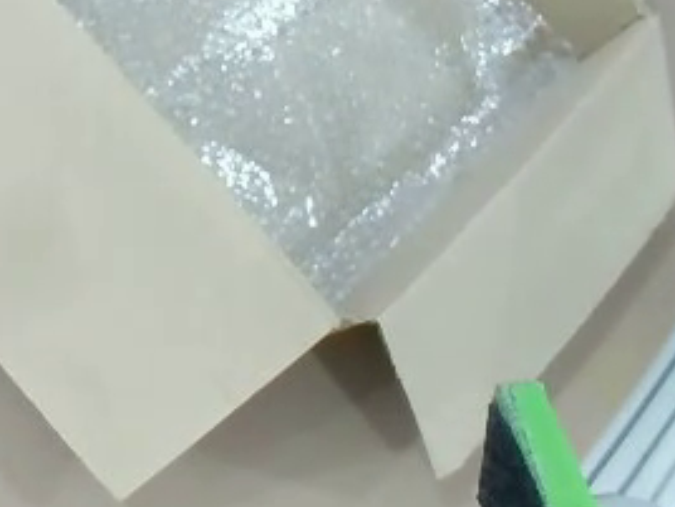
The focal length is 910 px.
The range from the camera to the spot at x=238, y=99 is forty-eight centimetres.
Of the spot at x=346, y=3 and the spot at x=54, y=462, the one farther from the camera is the spot at x=346, y=3.
The z-distance from the camera to the spot at x=530, y=117 is forty-nine centimetres.
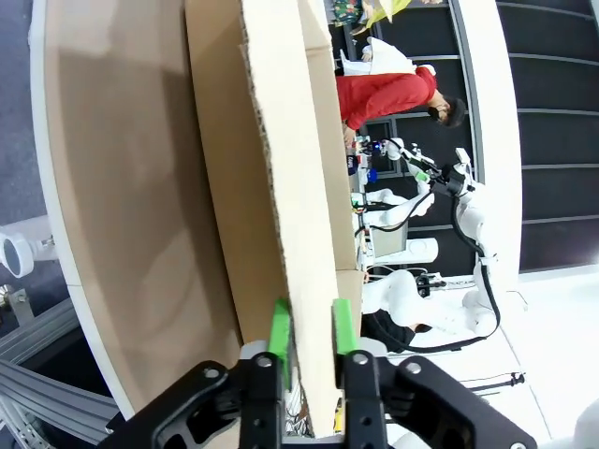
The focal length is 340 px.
The range from the camera to the spot at x=163, y=319 is twenty-one centimetres.
Of the spot at x=520, y=372 and the spot at x=467, y=96, the one farther from the camera is the spot at x=467, y=96.
The z-distance from the camera to the spot at x=562, y=59 is three hundred fifty centimetres.
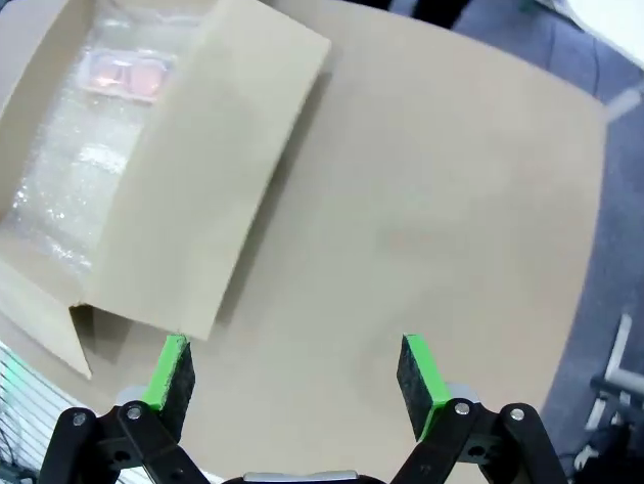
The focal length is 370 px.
The range from the camera to the spot at x=225, y=63 is thirty-two centimetres.
The z-distance from the camera to the spot at x=421, y=313 is thirty-six centimetres.
